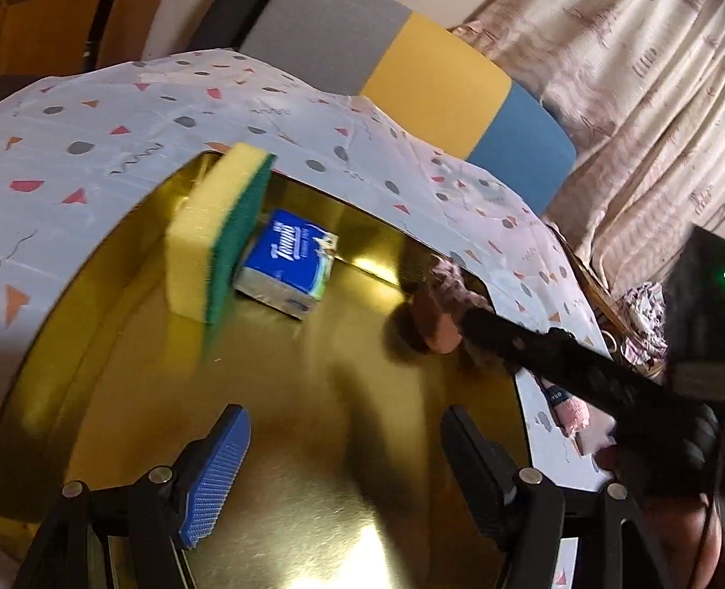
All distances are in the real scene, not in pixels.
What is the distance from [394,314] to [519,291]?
0.335m

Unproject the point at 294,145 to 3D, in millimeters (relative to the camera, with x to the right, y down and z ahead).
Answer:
(-89, -202, 405)

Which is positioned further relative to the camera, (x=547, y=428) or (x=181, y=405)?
(x=547, y=428)

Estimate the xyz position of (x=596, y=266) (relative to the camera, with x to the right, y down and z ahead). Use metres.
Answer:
(1.040, -0.146, 1.189)

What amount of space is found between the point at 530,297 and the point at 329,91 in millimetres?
734

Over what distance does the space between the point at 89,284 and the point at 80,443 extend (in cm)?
7.8

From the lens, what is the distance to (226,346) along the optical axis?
18.0 cm

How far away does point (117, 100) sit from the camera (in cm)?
28.6

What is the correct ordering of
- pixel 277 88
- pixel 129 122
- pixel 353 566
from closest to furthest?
1. pixel 353 566
2. pixel 129 122
3. pixel 277 88

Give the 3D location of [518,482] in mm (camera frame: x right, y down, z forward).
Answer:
(42, 48, 68)

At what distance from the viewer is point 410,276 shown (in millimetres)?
303

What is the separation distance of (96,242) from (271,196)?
0.142 m

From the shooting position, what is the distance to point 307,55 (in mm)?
729

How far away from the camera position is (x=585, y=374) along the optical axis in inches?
3.73

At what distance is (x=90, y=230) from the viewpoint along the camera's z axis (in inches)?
6.82

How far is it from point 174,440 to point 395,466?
0.134m

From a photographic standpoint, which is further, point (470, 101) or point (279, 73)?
point (470, 101)

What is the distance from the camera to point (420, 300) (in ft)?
0.915

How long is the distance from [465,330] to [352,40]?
910 mm

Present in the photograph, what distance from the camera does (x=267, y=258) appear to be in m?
0.196

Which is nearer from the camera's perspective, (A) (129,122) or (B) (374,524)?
(B) (374,524)

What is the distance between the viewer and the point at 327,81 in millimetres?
774

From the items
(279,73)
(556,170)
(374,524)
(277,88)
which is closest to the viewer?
(374,524)
